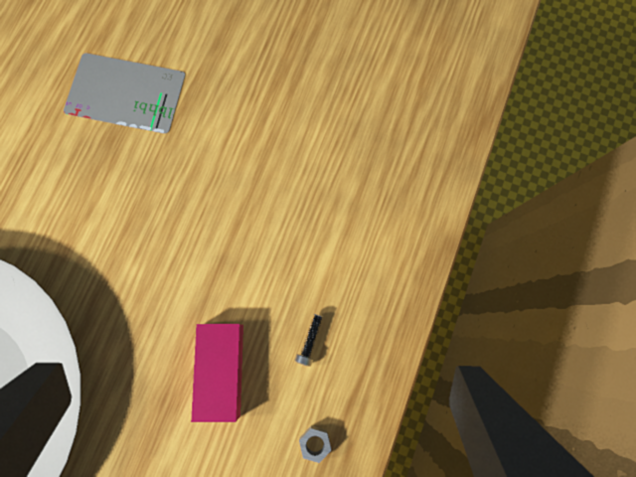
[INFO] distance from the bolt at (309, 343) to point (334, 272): 54 mm
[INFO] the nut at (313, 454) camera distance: 302 mm
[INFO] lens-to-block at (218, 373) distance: 302 mm
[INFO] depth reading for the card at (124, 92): 359 mm
